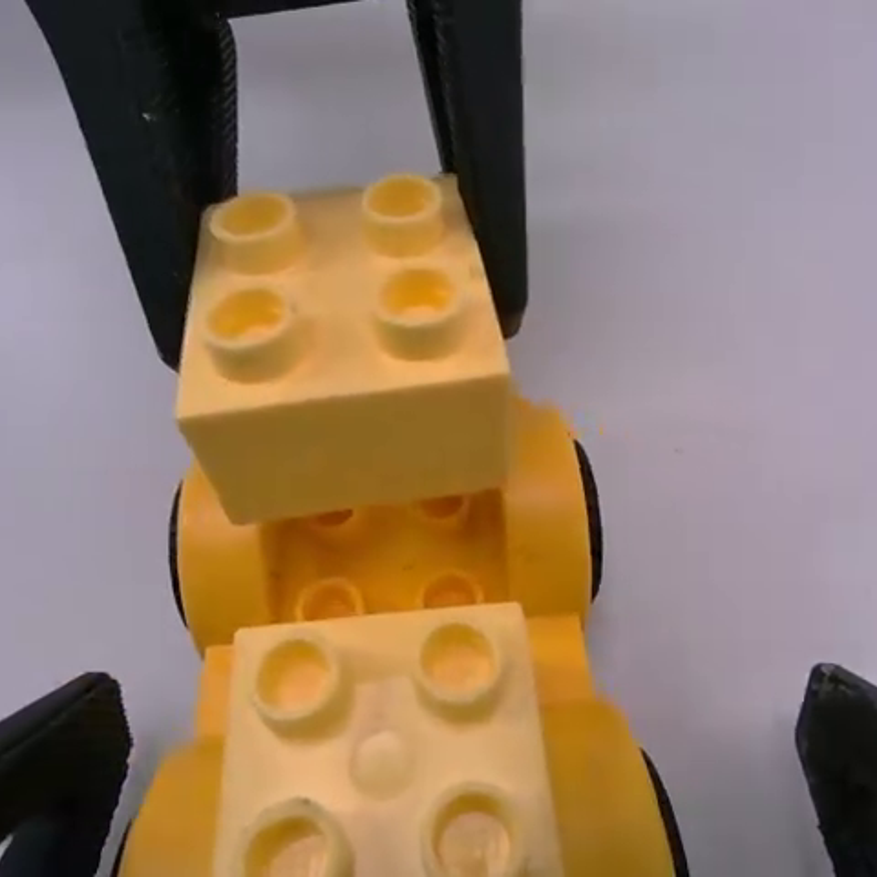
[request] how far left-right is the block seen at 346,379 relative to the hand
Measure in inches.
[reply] left by 0.5 in
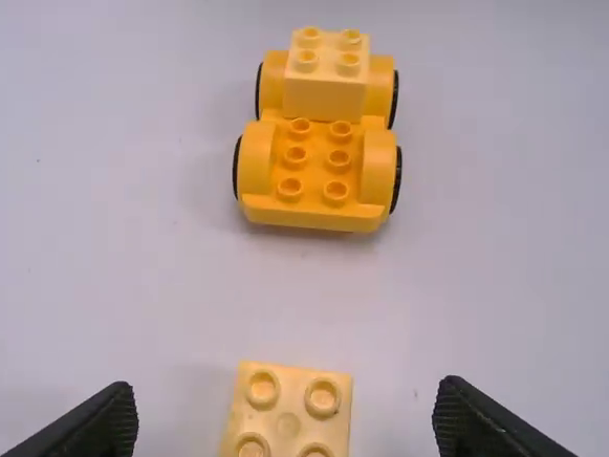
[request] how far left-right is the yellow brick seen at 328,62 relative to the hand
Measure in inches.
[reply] right by 0.7 in
